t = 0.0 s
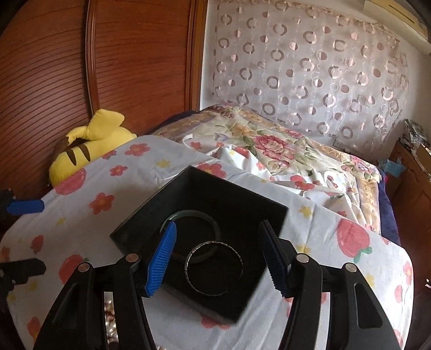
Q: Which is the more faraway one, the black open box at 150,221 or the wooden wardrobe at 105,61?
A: wooden wardrobe
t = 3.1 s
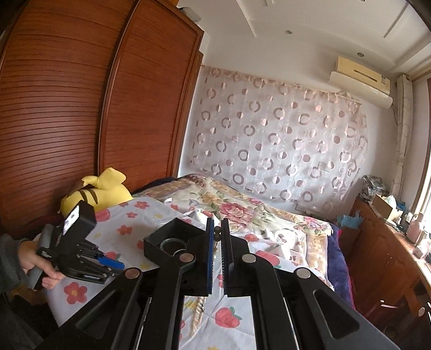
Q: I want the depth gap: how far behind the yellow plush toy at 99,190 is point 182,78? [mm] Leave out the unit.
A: 545
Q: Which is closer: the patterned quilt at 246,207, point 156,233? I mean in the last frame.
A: point 156,233
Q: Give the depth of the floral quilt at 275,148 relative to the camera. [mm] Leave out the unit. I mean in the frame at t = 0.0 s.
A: 940
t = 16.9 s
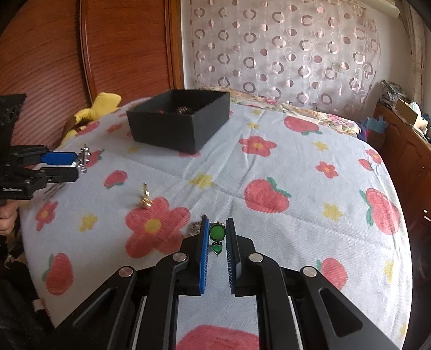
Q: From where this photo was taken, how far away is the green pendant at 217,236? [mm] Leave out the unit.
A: 108
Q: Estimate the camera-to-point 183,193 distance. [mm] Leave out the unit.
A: 181
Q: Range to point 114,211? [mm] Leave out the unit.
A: 162
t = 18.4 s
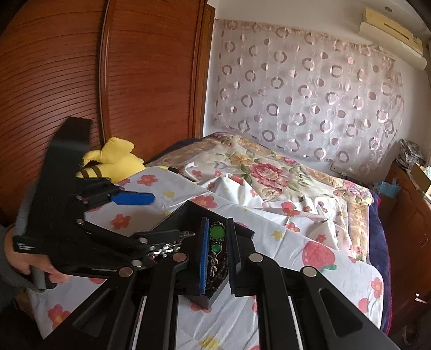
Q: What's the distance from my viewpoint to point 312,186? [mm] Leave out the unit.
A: 976
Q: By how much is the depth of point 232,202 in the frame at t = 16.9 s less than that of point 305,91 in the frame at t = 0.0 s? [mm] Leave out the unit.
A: 1324
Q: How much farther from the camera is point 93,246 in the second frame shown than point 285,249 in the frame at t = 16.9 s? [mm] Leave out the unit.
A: 133
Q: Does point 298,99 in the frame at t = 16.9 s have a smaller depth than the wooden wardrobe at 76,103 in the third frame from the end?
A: No.
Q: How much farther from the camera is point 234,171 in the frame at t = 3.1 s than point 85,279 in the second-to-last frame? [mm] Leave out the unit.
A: 2184
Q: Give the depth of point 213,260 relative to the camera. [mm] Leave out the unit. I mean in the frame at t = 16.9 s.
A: 125
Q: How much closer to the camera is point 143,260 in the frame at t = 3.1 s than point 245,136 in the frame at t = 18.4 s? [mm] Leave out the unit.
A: 1805
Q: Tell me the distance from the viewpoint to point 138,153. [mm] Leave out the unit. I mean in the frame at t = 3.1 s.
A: 1129
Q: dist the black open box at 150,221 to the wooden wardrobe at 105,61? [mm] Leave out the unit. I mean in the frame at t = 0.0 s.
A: 799
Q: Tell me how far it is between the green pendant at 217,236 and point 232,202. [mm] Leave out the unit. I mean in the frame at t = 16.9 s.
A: 65
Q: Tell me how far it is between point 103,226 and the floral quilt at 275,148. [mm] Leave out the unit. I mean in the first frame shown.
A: 919
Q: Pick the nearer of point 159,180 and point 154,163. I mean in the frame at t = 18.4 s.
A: point 159,180
